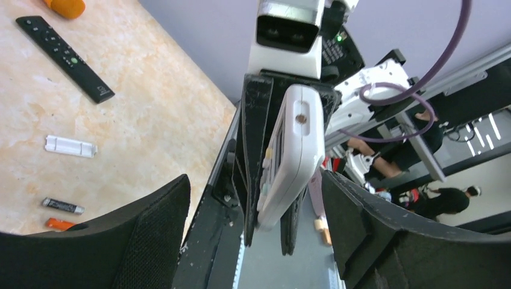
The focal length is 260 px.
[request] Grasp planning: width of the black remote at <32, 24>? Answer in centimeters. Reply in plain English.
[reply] My estimate is 3.4cm.
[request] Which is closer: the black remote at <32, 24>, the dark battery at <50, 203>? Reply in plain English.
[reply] Looks like the dark battery.
